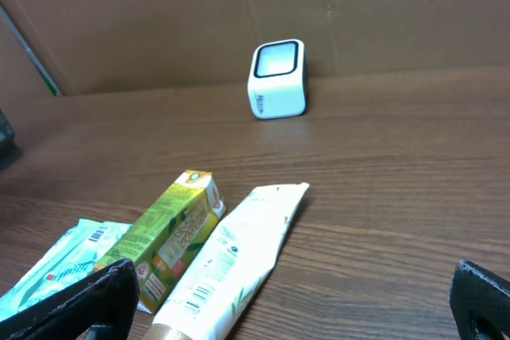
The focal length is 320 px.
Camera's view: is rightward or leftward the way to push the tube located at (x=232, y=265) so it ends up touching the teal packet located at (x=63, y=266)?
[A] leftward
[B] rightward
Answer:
[A]
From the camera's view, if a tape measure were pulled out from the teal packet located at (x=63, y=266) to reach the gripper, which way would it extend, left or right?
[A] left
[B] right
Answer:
[B]
